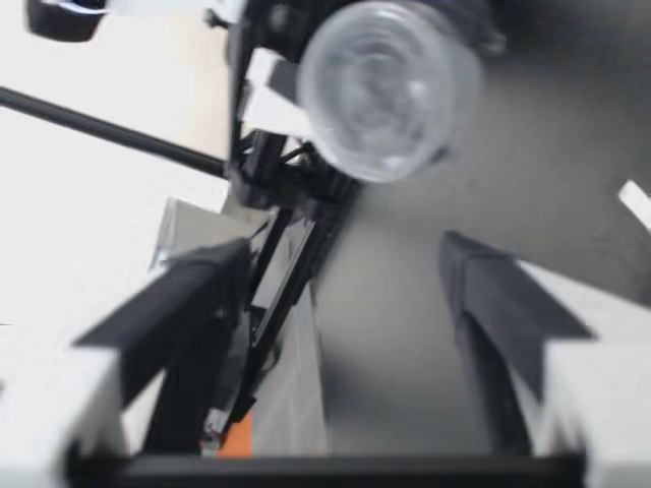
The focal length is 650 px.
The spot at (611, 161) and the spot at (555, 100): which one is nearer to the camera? The spot at (611, 161).
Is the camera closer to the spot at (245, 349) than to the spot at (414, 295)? Nope.
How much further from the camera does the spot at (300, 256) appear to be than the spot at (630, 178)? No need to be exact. 463 millimetres.
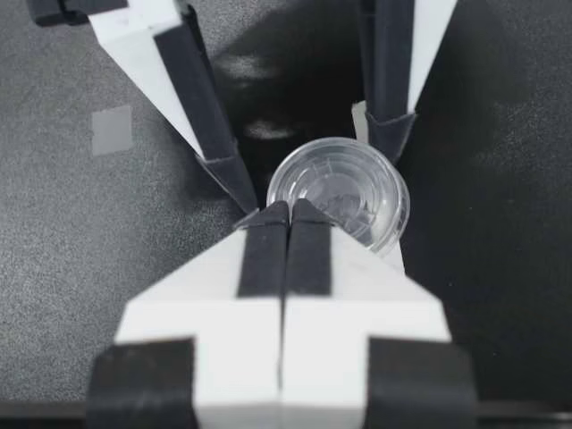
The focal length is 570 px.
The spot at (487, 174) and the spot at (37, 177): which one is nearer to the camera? The spot at (487, 174).
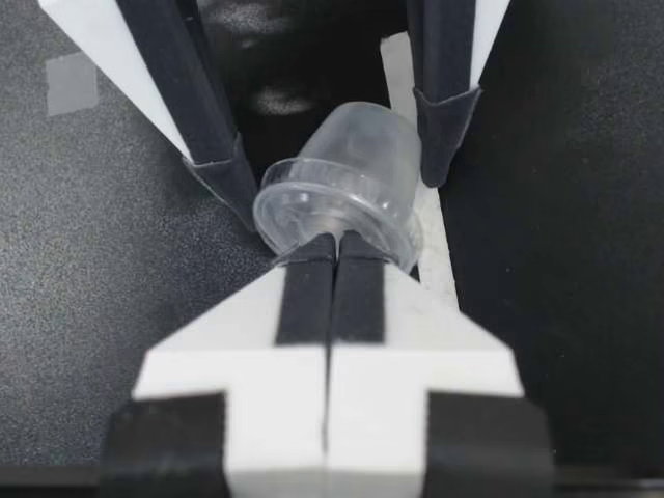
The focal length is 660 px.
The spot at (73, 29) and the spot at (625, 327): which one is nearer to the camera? The spot at (73, 29).
